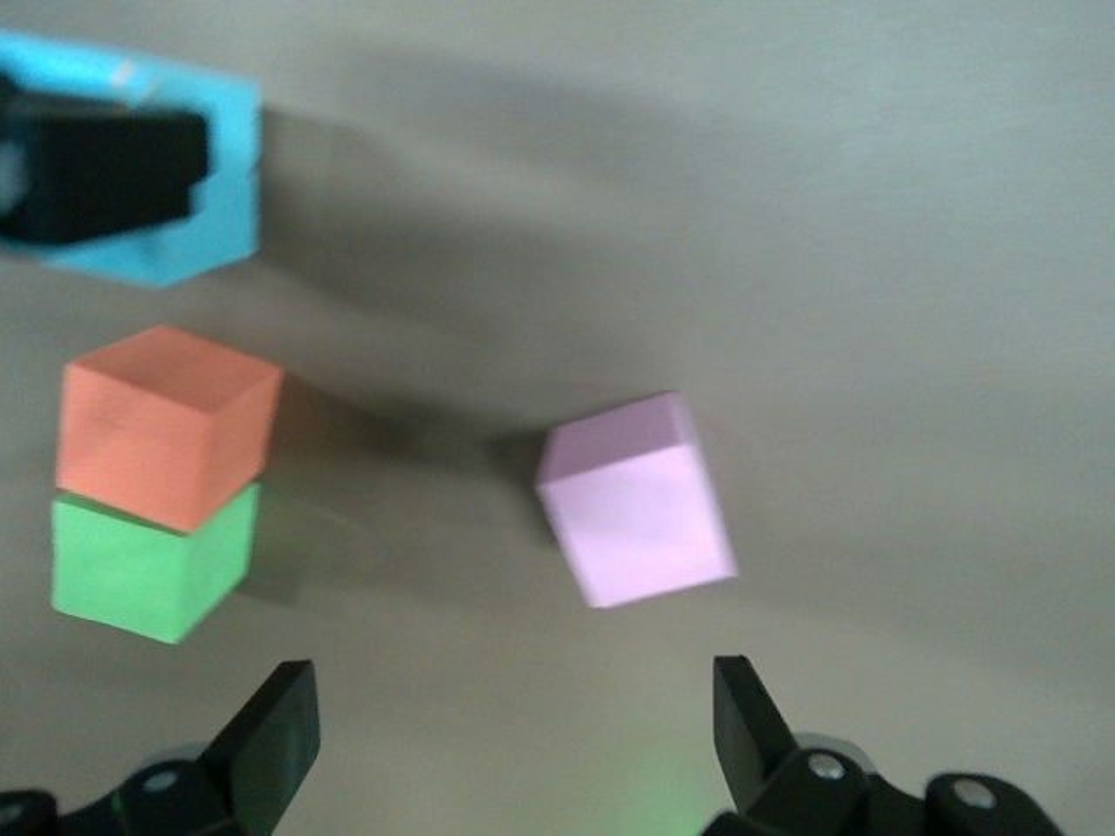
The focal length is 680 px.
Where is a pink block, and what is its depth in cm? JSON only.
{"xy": [638, 498], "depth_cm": 25.9}
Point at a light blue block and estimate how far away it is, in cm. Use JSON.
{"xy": [230, 192], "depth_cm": 26.5}
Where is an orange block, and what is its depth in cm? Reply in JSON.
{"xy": [168, 425], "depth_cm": 26.0}
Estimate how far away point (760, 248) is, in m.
0.278
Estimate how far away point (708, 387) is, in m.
0.302
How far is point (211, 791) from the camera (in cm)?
10.2
